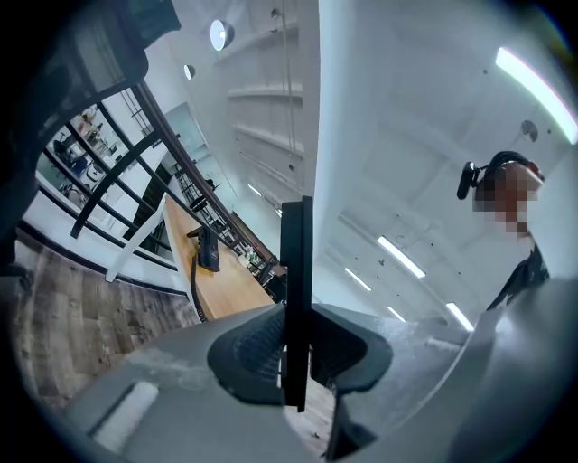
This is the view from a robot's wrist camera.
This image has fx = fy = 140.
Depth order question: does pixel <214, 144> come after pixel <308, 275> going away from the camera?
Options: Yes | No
Yes
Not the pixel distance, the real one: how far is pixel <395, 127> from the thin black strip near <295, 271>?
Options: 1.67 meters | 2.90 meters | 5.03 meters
2.90 meters
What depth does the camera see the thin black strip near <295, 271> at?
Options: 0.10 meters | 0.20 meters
0.10 meters
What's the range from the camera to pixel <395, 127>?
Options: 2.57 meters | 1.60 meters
1.60 meters
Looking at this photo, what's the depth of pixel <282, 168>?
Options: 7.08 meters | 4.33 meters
4.33 meters
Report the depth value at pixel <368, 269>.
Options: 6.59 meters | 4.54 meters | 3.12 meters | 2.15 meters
4.54 meters
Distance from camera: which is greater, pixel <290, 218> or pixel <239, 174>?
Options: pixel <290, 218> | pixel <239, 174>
pixel <239, 174>
